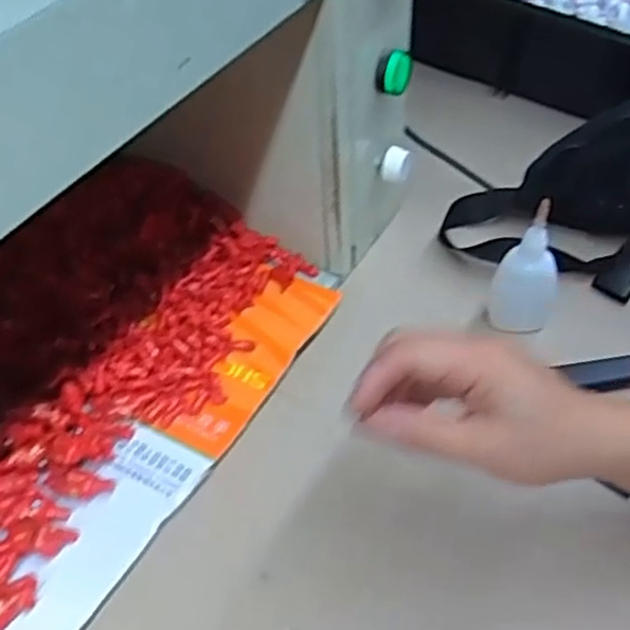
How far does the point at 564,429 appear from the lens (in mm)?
344

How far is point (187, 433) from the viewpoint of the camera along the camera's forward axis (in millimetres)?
484

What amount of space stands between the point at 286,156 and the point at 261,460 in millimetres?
203

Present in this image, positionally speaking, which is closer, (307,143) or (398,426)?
(398,426)

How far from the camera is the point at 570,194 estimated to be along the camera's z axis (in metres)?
0.626

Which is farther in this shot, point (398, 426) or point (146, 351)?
point (146, 351)

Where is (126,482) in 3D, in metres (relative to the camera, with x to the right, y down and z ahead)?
(-0.111, 0.100, 0.460)

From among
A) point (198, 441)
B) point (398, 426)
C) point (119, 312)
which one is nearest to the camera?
point (398, 426)

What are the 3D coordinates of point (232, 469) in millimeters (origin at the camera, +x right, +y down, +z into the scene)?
(-50, 95, 467)

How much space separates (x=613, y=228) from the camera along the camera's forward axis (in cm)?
63.6

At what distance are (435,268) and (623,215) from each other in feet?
0.535

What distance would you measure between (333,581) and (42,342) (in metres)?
0.239

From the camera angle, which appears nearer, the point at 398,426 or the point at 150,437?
the point at 398,426

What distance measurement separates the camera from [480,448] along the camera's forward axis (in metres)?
0.344

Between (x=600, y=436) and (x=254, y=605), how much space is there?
0.683ft

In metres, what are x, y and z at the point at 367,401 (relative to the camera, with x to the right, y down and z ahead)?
(0.025, 0.042, 0.361)

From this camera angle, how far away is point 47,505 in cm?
44.0

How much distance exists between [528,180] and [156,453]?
37.6 centimetres

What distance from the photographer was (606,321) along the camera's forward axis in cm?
57.9

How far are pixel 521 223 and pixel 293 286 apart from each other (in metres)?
0.204

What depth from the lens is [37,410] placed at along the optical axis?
46.8cm

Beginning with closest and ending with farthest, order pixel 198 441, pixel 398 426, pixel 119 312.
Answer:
pixel 398 426
pixel 198 441
pixel 119 312

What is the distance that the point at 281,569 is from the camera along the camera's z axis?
0.430m
